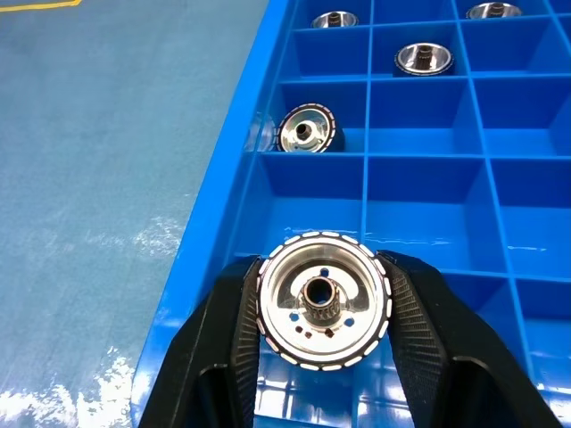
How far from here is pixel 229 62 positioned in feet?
0.94

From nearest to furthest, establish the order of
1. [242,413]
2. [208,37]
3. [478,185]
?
[242,413] → [478,185] → [208,37]

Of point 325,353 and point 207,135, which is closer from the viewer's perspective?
point 325,353

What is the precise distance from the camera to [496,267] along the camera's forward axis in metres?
0.13

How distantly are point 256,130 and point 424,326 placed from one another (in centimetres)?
11.7

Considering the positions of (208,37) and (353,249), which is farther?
(208,37)

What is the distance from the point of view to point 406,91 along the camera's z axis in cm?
18.6

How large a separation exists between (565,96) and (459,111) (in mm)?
50

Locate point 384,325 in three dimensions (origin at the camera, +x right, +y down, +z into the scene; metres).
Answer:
(0.025, 0.027, 0.088)

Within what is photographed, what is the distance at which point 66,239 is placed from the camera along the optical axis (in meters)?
0.21

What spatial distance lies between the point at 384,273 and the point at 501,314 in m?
0.06

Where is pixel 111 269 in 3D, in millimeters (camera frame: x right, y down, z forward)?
(-97, 30, 197)

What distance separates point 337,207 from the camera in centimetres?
18.5

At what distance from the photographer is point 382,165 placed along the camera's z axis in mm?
162

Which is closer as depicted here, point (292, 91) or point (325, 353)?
point (325, 353)

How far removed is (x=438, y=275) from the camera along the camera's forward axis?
81 mm

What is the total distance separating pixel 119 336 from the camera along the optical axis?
17.6cm

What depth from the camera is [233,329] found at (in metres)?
0.07

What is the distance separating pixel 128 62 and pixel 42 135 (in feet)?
0.31

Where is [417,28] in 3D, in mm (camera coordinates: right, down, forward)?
(76, -109, 200)

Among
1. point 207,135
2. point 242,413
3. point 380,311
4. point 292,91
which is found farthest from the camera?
point 207,135

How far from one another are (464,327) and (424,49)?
0.19m

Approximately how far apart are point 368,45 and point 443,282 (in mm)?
177
